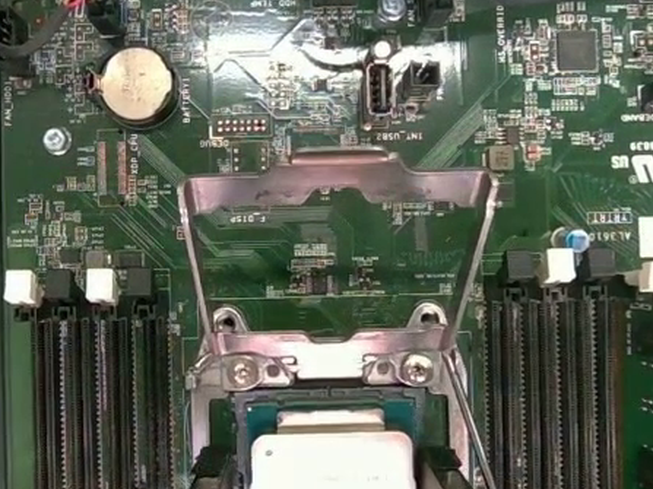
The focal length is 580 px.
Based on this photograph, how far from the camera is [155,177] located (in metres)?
0.158

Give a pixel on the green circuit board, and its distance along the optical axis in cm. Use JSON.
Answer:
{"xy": [119, 251], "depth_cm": 15.7}

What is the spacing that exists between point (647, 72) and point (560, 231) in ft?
0.169

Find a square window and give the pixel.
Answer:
(411, 190)

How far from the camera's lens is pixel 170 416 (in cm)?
15.6

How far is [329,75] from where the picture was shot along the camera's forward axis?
16.2 centimetres

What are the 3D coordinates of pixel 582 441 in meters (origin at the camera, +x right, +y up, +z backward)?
(0.069, -0.053, -0.160)

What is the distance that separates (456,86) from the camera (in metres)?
0.164

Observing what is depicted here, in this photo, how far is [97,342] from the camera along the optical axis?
153mm

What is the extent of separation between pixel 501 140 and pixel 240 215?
0.248 feet

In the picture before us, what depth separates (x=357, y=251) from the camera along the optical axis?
6.35 inches

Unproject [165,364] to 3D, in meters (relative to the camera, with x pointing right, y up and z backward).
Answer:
(-0.044, -0.033, -0.155)

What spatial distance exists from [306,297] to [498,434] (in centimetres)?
6.5

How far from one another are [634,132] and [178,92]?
12.8cm

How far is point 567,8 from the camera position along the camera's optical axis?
0.166 metres

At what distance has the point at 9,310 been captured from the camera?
0.506ft
